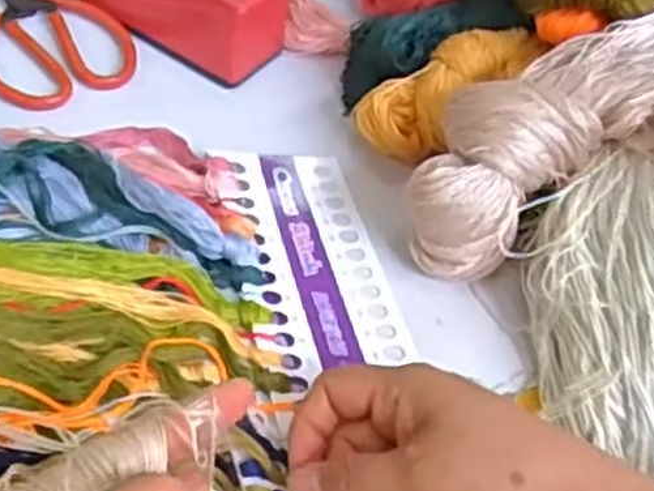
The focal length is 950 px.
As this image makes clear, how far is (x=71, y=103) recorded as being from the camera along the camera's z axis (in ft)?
1.931

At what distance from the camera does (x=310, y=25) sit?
658 mm

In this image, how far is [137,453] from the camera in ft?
1.118

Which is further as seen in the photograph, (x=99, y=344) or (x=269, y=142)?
(x=269, y=142)

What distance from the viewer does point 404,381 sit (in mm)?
422

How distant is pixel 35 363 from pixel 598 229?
11.58 inches

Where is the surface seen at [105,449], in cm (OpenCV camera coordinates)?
(-7.9, 7.2, 33.7)

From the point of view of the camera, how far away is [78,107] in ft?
1.933

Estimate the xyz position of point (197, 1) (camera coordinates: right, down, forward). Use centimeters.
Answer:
(-8.3, -15.6, 59.1)

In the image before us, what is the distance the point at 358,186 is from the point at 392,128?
43 mm

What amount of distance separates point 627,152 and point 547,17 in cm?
9.4

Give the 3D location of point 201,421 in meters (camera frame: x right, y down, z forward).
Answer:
(-0.047, 0.064, 0.353)

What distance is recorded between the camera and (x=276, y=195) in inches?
22.13

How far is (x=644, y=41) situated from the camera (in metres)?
0.505

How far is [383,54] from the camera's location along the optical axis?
0.594 meters

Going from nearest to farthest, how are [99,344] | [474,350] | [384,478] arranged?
1. [384,478]
2. [99,344]
3. [474,350]

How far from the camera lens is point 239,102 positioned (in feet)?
2.042

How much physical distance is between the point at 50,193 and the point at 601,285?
28.9 cm

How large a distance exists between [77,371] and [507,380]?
0.717ft

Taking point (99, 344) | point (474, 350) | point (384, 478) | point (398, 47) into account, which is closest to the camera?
point (384, 478)

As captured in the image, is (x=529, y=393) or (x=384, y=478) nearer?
(x=384, y=478)

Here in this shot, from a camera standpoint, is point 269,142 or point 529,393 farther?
point 269,142

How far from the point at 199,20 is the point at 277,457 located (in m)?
0.293
